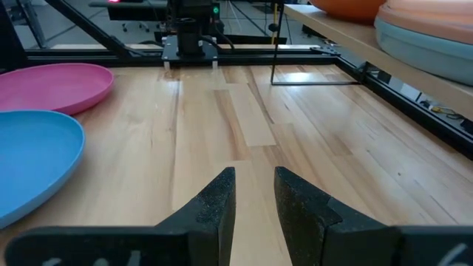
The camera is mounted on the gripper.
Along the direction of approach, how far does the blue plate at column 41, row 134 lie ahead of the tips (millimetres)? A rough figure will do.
182 mm

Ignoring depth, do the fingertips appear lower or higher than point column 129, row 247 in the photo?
Higher

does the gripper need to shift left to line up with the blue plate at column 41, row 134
Yes

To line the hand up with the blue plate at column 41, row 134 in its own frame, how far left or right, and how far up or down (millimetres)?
Left: 255 mm, down: 49 mm

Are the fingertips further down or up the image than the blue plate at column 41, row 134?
Down

